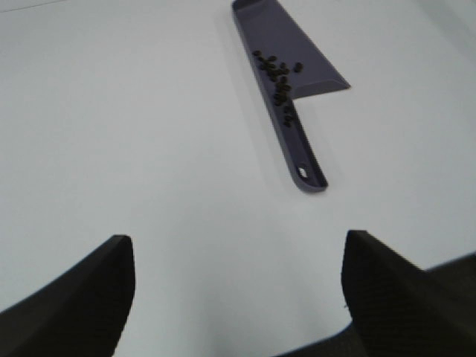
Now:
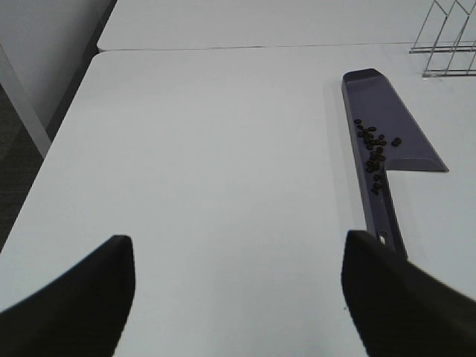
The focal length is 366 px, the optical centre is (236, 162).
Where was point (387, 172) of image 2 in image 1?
[295, 101]
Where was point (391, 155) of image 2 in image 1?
[296, 83]
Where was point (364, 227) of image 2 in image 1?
[284, 164]
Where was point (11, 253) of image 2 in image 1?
out of view
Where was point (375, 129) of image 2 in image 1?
[275, 57]
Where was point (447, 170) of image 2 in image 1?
[349, 87]
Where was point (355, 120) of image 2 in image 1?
[254, 52]
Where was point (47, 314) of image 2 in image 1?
on the gripper
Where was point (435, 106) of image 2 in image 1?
[328, 21]
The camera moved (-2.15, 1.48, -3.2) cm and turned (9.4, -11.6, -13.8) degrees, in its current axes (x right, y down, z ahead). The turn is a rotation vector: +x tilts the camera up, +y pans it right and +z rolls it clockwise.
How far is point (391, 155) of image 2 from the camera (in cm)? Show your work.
Same point in image 1: (296, 83)
Lens distortion: small
With the camera's turn undone = (296, 83) rotated by (-9.4, 11.6, 13.8) degrees = (384, 167)
Parallax in y = 167 - 155 = 12 px
Pixels from centre = 167 - 162 = 5 px
Depth = (focal length · move down - pixels from centre · move ahead) / parallax = (366 · 1.48 - 5 · (-3.2)) / 12 = (541.68 - (-16)) / 12 = 557.68 / 12 = 46.5 cm
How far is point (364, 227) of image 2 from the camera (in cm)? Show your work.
Same point in image 1: (284, 164)
Lens distortion: small
With the camera's turn undone = (284, 164) rotated by (-9.4, 11.6, 13.8) degrees = (354, 247)
Parallax in y = 247 - 227 = 20 px
Pixels from centre = 247 - 162 = 85 px
Depth = (focal length · move down - pixels from centre · move ahead) / parallax = (366 · 1.48 - 85 · (-3.2)) / 20 = (541.68 - (-272)) / 20 = 813.68 / 20 = 40.7 cm
